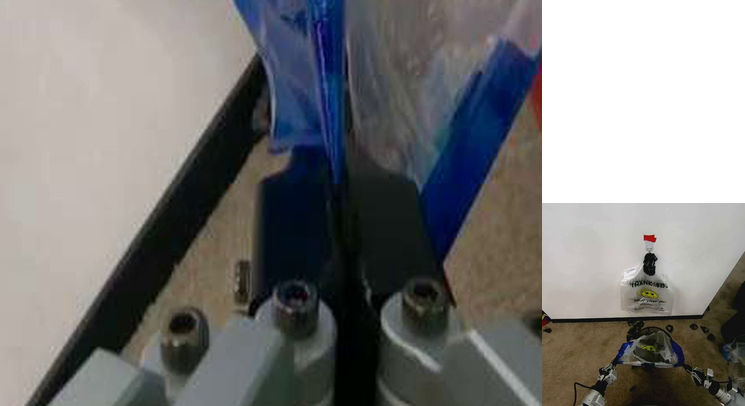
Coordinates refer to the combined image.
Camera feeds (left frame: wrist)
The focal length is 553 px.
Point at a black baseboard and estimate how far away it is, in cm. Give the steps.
Position in the image: (170, 223)
Edges: (122, 259), (163, 286)
Size in pixels = √((163 - 122)² + (286 - 259)²) = 49 px
Real size ≈ 4.5 cm
Depth = focal length × real size / size in pixels = 553 × 4.5 / 49 = 50.8 cm
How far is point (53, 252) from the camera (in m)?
0.490
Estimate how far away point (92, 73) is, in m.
0.468
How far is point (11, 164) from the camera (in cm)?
45.5
